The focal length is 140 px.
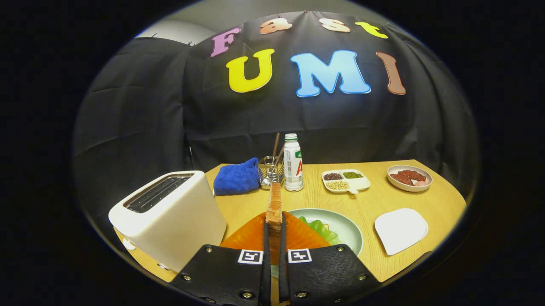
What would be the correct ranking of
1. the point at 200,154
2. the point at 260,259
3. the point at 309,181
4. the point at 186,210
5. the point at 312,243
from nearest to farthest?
the point at 260,259
the point at 312,243
the point at 186,210
the point at 309,181
the point at 200,154

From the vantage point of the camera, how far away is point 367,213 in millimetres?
278

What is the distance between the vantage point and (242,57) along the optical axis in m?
0.609

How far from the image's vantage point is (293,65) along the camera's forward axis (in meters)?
0.554

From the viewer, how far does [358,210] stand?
301mm

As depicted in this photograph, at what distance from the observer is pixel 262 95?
660 mm

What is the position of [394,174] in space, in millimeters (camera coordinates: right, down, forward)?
(479, 72, 413)

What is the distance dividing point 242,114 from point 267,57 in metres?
0.417

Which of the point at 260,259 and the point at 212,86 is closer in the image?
the point at 260,259

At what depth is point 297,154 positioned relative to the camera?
42.5 centimetres

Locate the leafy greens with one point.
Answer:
(319, 229)

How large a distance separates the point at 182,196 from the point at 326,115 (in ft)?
2.072

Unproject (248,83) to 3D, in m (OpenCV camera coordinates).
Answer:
(-0.153, -0.478, 0.652)

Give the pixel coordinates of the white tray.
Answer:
(400, 229)

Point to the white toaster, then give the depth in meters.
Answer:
[170, 212], 0.122 meters

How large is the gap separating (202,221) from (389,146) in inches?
31.82

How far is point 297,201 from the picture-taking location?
15.83 inches

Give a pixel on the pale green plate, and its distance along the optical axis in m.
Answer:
[347,225], 0.241 m

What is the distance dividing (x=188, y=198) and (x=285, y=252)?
16.8cm

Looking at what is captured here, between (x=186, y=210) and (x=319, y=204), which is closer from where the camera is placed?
(x=186, y=210)

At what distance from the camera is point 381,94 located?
1.484ft
